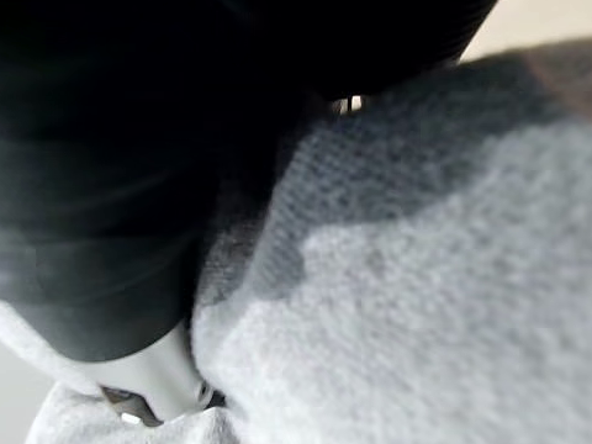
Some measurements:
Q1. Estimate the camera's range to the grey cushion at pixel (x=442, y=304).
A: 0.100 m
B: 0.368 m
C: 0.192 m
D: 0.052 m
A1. D

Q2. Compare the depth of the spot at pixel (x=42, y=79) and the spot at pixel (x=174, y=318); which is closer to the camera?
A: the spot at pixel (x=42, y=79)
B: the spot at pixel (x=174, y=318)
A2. A

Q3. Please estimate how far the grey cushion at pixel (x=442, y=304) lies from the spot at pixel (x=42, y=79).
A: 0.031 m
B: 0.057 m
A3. B

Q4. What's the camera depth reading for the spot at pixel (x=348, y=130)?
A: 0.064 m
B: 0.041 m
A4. A

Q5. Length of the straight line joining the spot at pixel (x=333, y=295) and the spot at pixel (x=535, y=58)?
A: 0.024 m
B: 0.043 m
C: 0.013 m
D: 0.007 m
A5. B

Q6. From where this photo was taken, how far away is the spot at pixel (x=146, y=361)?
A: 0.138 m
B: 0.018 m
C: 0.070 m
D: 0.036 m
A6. C

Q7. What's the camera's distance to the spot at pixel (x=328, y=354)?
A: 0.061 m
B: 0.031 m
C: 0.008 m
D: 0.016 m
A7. A

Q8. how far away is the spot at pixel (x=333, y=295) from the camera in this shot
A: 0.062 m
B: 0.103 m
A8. A

